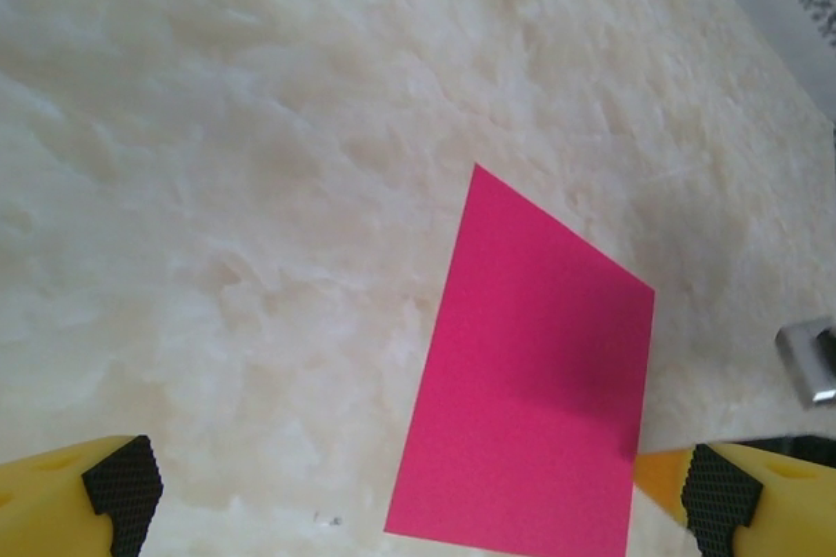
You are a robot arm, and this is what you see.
What is the fingertip distance to the sheet at (537, 388) (millimetres)? Roughly 225 mm.
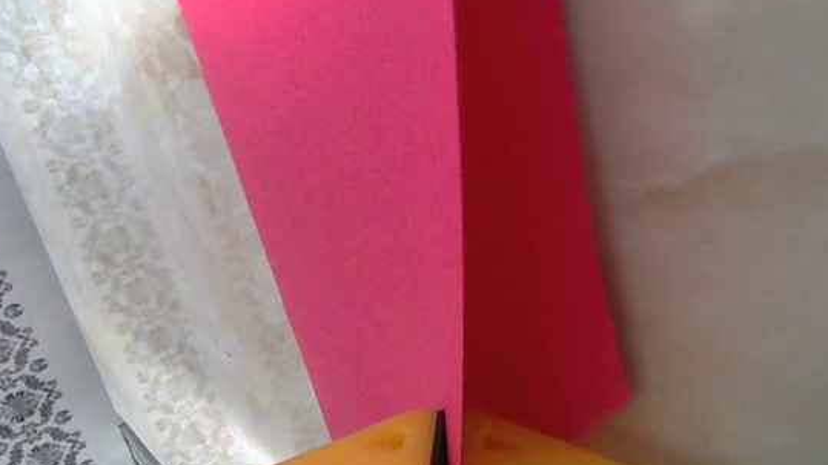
What is the fingertip distance to the paper at (351, 143) (millimetres)? Roughly 50 mm.
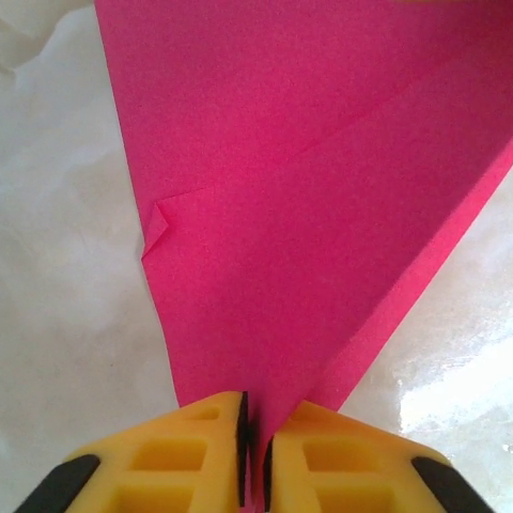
What is the fingertip distance to the paper at (324, 160) (millimetres)? Roughly 58 mm.
